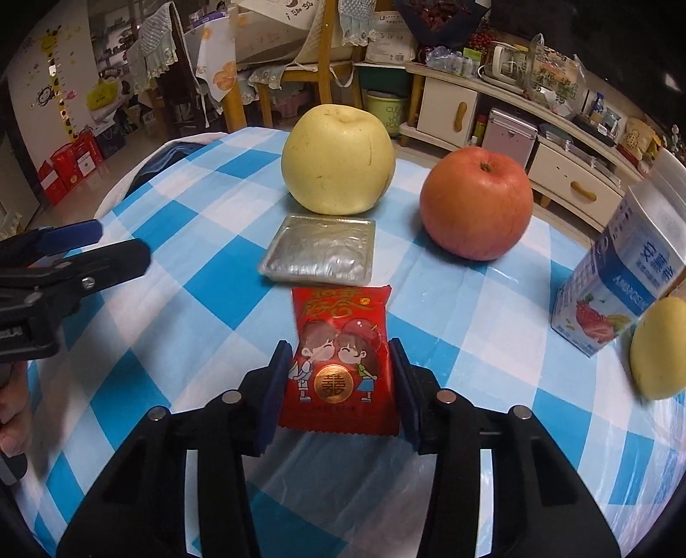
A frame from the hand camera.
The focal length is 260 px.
Prompt: Point to the red snack packet.
Response: (339,361)

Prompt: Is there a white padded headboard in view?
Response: No.

Prompt: Locate the big yellow fruit with one point.
Response: (339,159)

Prompt: Distance, the spot at (251,354) to the spot at (355,447) (m)?
Response: 0.070

Prompt: Does the gap between the lens and the red apple exceed 0.16 metres?
Response: No.

